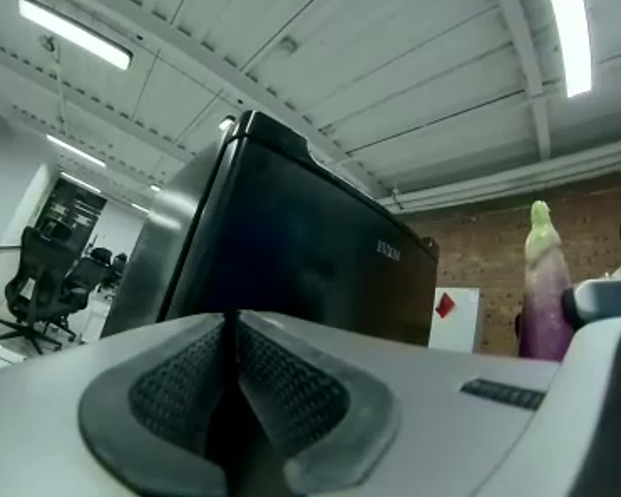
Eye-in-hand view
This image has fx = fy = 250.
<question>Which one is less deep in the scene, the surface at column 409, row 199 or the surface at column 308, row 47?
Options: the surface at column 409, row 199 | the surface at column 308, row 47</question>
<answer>the surface at column 308, row 47</answer>
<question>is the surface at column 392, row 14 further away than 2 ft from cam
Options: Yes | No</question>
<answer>Yes</answer>
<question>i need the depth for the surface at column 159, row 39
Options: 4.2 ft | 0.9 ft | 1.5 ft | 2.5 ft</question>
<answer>4.2 ft</answer>
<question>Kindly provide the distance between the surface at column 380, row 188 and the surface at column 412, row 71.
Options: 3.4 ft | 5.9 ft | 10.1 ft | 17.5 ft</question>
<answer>5.9 ft</answer>
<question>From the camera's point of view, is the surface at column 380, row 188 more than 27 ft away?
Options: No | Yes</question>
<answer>No</answer>
